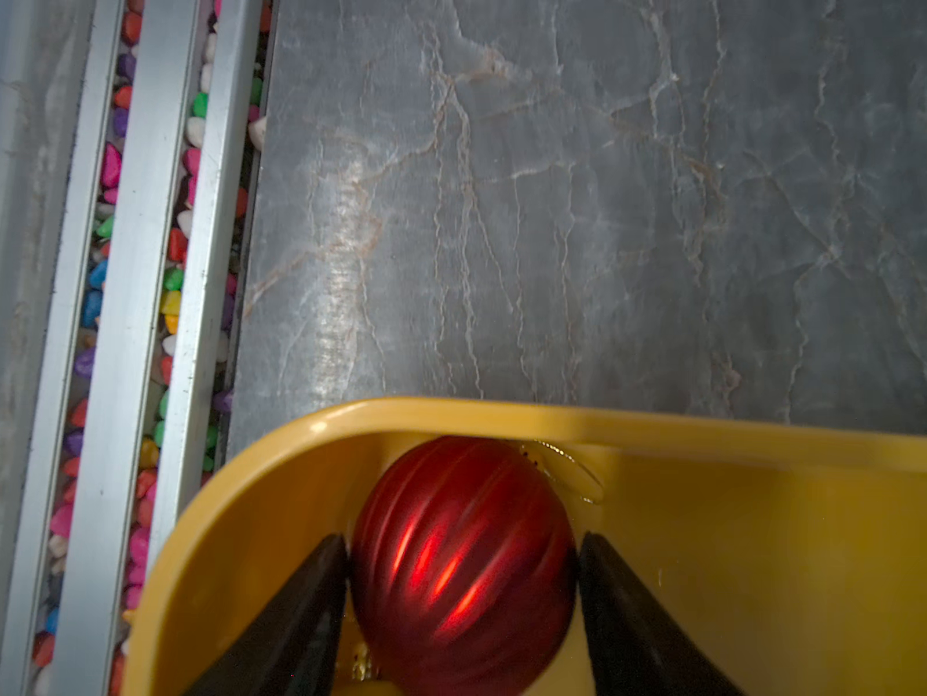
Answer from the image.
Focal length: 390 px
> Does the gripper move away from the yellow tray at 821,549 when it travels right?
No.
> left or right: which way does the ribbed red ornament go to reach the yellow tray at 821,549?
Right.
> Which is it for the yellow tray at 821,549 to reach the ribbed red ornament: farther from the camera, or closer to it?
Closer.
